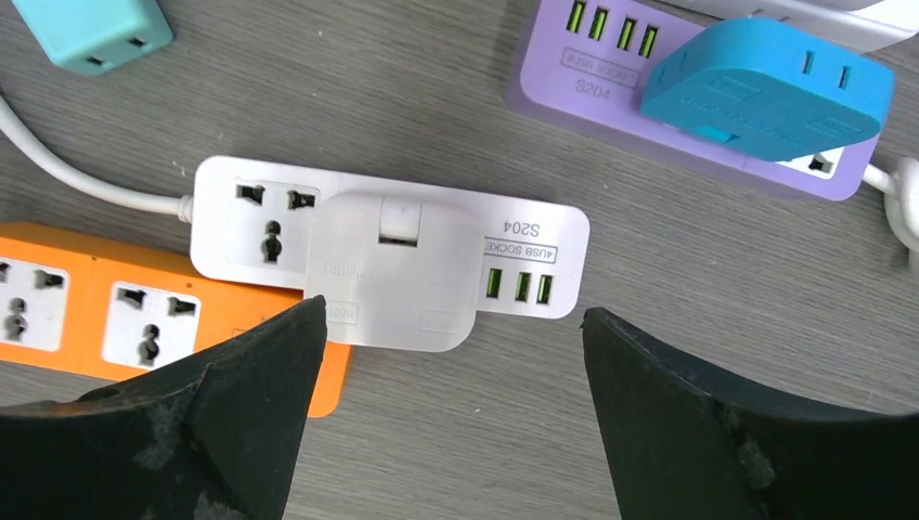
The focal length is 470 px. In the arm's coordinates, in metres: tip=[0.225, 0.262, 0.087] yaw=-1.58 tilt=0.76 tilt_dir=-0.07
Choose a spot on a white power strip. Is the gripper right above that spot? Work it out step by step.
White power strip: pixel (259, 197)
Going straight down, the gripper lands at: (449, 297)
Gap right in the image: about -0.075 m
Gap up in the image: about 0.036 m
Image right, in the arm's axes = (cos(yaw), sin(yaw)) = (cos(-1.58), sin(-1.58)) = (-0.009, -1.000)
Image up, in the arm's axes = (-sin(yaw), cos(yaw)) = (1.000, -0.009)
Move = gap right * image right + gap up * image up = -0.075 * (-0.009, -1.000) + 0.036 * (1.000, -0.009) = (0.037, 0.075) m
Goal = tip + move = (0.225, 0.262) + (0.037, 0.075) = (0.262, 0.337) m
Distance to move = sqrt(0.037^2 + 0.075^2) = 0.084 m
Lined up (within 0.02 m)? 0.084 >= 0.02, so no
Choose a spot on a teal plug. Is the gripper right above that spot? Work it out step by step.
Teal plug: pixel (93, 33)
Going straight down, the gripper lands at: (449, 297)
Gap right in the image: about -0.132 m
Gap up in the image: about 0.097 m
Image right, in the arm's axes = (cos(yaw), sin(yaw)) = (cos(-1.58), sin(-1.58)) = (-0.009, -1.000)
Image up, in the arm's axes = (-sin(yaw), cos(yaw)) = (1.000, -0.009)
Move = gap right * image right + gap up * image up = -0.132 * (-0.009, -1.000) + 0.097 * (1.000, -0.009) = (0.098, 0.131) m
Goal = tip + move = (0.225, 0.262) + (0.098, 0.131) = (0.323, 0.393) m
Distance to move = sqrt(0.098^2 + 0.131^2) = 0.164 m
Lined up (within 0.02 m)? 0.164 >= 0.02, so no
